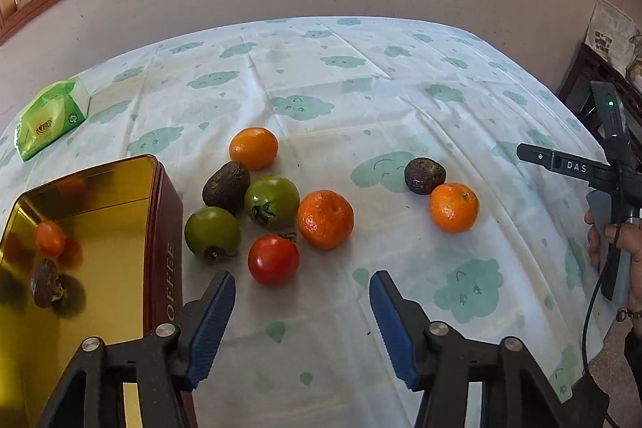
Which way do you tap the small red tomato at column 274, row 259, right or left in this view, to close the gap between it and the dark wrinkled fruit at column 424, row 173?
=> right
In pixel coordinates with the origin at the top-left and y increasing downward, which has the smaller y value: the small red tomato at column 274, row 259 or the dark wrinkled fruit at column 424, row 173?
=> the dark wrinkled fruit
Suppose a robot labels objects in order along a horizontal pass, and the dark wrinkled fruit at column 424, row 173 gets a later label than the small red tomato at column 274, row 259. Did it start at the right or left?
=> left
